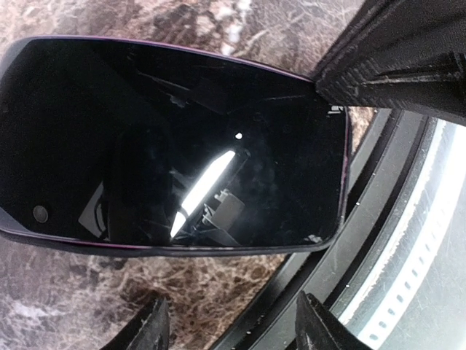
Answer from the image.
Operator: In the camera view, does sliding the phone located at column 167, row 138 away from the black table rail located at column 378, row 241 mean moving it right or left?
Robot: left
Operator: Is the x-value of the black table rail located at column 378, row 241 larger than that of the phone located at column 167, row 138 in the image?
Robot: yes
Operator: Adding atmospheric haze in post, where far objects fade toward gray, which of the phone located at column 167, row 138 or the black table rail located at column 378, row 241 would keep more of its original color?
Robot: the phone
